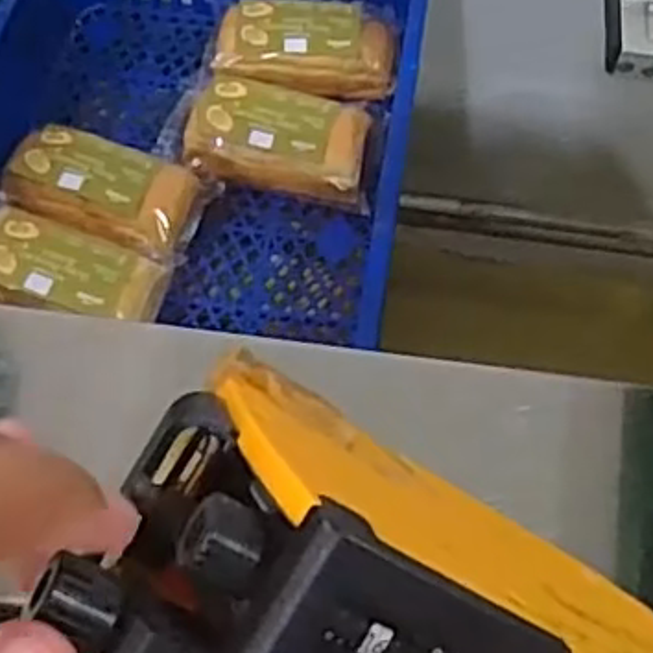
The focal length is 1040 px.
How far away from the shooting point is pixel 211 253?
103.8 cm

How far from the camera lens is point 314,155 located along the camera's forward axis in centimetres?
102.5

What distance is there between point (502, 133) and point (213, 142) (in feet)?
2.201

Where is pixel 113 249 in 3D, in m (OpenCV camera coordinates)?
(-0.193, -0.070, 0.935)

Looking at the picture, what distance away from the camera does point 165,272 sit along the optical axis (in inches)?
37.31

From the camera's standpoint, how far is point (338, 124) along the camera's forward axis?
40.46 inches

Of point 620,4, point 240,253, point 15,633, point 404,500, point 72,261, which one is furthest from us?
point 240,253

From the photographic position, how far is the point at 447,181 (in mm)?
1604

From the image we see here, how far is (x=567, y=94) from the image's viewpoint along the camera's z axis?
1617 mm

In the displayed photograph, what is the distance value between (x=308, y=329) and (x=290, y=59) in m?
0.297

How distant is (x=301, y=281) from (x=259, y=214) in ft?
0.277

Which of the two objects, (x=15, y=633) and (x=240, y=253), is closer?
(x=15, y=633)

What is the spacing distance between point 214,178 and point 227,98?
8.1cm

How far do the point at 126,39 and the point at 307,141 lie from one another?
0.935ft

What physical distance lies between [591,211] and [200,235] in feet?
2.487

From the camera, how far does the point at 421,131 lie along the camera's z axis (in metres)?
1.572

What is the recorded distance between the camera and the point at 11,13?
995 millimetres

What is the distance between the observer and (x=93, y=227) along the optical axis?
38.43 inches

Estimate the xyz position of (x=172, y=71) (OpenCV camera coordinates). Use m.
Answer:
(-0.175, -0.290, 1.158)

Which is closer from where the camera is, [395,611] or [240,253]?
[395,611]

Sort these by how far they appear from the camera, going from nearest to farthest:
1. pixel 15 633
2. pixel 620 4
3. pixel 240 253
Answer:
pixel 15 633, pixel 620 4, pixel 240 253

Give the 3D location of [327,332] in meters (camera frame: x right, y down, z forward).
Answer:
(0.001, 0.006, 1.014)
